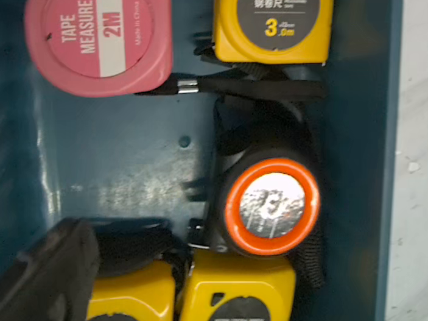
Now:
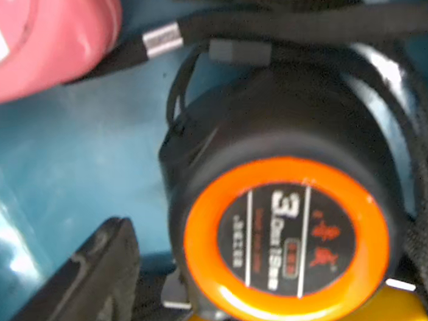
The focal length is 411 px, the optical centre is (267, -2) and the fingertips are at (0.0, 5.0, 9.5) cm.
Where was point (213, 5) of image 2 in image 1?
[223, 70]
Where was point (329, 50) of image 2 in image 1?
[273, 103]
